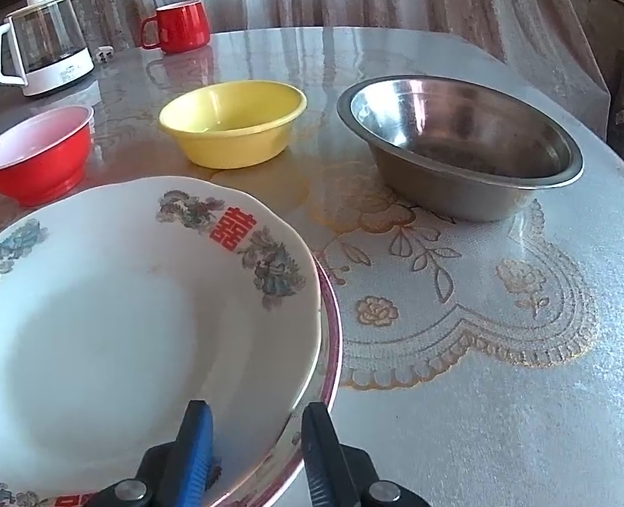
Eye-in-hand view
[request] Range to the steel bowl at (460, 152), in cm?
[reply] Around 29.4 centimetres.
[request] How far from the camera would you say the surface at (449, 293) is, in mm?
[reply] About 207 millimetres.
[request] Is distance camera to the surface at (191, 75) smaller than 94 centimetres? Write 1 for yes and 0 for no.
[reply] 1
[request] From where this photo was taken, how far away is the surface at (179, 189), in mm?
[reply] I'd say 198 millimetres.
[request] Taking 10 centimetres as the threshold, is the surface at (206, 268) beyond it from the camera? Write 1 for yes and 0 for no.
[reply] 1
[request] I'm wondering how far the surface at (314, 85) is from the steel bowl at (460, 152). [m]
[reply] Looks like 0.212 metres.
